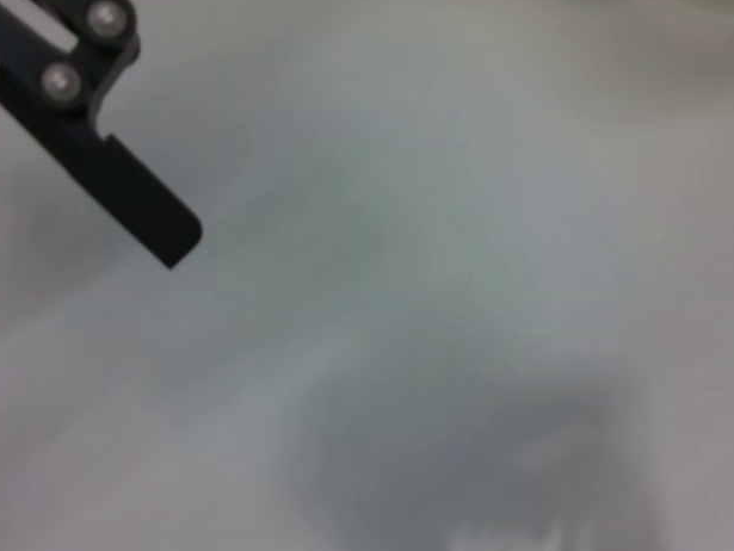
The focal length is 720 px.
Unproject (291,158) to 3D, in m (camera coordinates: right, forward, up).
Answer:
(-0.022, 0.212, 0.035)

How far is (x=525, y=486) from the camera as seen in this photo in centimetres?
19.3

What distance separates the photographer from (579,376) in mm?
198

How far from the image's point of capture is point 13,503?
196mm

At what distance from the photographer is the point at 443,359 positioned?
0.657ft

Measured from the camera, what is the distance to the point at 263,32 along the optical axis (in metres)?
0.220

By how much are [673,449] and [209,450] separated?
12.5 centimetres

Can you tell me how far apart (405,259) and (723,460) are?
0.101 m

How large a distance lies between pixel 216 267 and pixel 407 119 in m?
0.071

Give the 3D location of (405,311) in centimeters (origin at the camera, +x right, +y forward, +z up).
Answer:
(1.1, 20.3, -1.0)

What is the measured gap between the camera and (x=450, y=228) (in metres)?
0.207

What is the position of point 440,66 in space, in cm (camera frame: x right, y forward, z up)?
(2.2, 21.7, 6.3)

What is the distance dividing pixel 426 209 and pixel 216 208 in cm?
6.1

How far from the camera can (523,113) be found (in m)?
0.213

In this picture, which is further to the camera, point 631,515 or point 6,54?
point 631,515

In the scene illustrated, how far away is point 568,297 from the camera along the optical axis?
0.665 feet

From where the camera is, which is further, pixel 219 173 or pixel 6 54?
pixel 219 173

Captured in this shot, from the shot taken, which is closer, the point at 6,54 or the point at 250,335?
the point at 6,54

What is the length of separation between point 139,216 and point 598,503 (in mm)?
151

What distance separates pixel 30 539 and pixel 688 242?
0.196 metres

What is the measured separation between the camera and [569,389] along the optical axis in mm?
198
